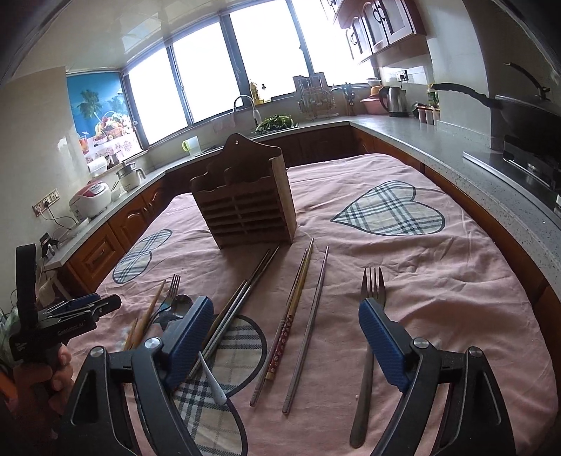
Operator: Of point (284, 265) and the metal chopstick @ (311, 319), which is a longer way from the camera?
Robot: Point (284, 265).
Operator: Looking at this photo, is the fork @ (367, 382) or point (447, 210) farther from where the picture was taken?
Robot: Point (447, 210).
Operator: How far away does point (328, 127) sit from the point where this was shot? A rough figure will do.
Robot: 124 cm.
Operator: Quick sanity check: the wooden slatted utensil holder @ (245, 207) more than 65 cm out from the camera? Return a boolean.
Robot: False
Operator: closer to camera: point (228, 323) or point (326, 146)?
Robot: Point (228, 323).
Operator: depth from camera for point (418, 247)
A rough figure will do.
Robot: 25 cm.
